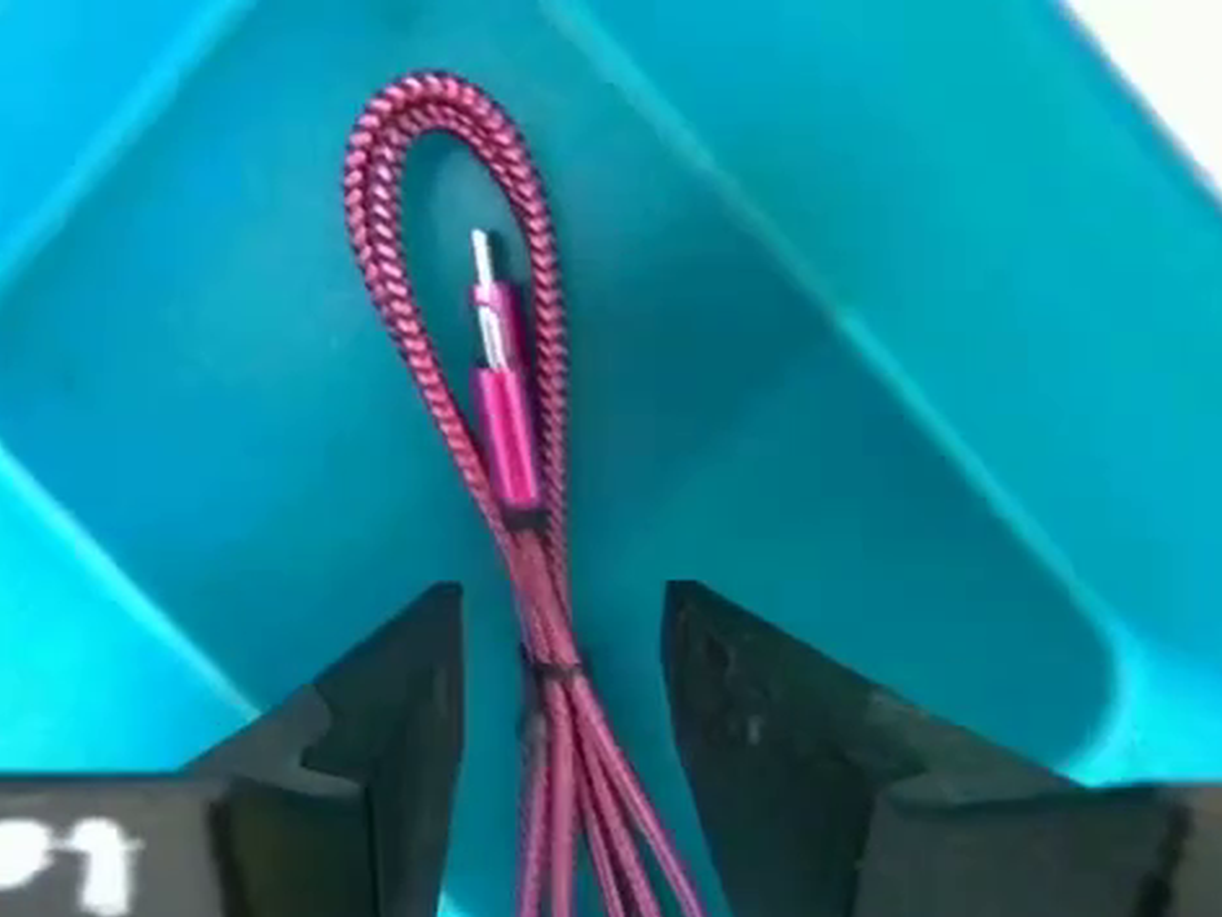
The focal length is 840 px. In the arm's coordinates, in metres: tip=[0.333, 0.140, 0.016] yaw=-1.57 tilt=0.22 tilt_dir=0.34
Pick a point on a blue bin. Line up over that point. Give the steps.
Blue bin: at (60, 490)
Spot straight below the gripper: (571, 587)
Offset right in the image ≈ -0.087 m
Offset up in the image ≈ 0.012 m
Image right, in the arm's axes = (cos(yaw), sin(yaw)) = (cos(-1.57), sin(-1.57)) = (0.001, -1.000)
Image up, in the arm's axes = (-sin(yaw), cos(yaw)) = (1.000, 0.001)
Move = offset right * image right + offset up * image up = -0.087 * (0.001, -1.000) + 0.012 * (1.000, 0.001) = (0.012, 0.087) m
New position = tip + move = (0.333, 0.140) + (0.012, 0.087) = (0.345, 0.227) m
Length of the move = sqrt(0.012^2 + 0.087^2) = 0.088 m
Already lined up (within 0.02 m)? 0.088 >= 0.02, so no
